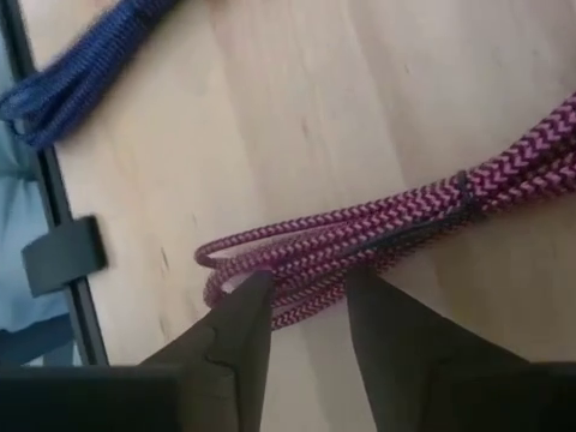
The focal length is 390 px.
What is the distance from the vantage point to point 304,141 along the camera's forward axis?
0.12 m

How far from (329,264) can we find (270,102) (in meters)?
0.06

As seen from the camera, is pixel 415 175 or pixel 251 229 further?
pixel 251 229

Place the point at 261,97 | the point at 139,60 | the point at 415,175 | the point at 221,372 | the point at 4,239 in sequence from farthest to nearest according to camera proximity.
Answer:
the point at 4,239
the point at 139,60
the point at 261,97
the point at 415,175
the point at 221,372

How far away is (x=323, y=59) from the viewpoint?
0.389 ft

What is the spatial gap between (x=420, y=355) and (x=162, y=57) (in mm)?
139

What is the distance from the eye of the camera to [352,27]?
0.11 meters

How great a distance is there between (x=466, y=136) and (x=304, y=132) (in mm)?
47

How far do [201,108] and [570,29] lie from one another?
4.32 inches

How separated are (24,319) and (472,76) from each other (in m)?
0.65

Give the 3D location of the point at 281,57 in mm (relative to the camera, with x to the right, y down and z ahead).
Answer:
(-2, -51, 125)

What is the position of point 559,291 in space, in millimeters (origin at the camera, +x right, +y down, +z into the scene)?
(65, 18, 94)

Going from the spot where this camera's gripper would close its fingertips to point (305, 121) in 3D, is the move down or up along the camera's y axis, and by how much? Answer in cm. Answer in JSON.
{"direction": "up", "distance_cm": 4.9}

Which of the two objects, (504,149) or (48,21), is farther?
(48,21)

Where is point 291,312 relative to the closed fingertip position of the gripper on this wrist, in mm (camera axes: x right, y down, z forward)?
(-6, 11, 13)

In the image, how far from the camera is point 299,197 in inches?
4.95

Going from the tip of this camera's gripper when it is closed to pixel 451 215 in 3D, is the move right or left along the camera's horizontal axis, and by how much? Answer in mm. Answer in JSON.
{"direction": "right", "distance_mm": 33}

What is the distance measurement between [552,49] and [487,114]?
0.062 ft

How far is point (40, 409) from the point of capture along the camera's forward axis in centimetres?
3.4

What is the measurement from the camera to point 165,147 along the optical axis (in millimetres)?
152

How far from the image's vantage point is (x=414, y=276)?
11.0 cm

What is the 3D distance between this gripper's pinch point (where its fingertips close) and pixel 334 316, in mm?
20

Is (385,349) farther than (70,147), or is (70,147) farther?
(70,147)

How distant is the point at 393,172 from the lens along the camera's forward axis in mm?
111

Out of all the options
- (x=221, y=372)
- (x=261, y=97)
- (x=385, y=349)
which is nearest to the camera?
(x=221, y=372)

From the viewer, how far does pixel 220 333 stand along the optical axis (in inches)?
2.62

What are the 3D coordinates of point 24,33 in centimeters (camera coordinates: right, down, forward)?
(-13.3, -9.2, 19.1)
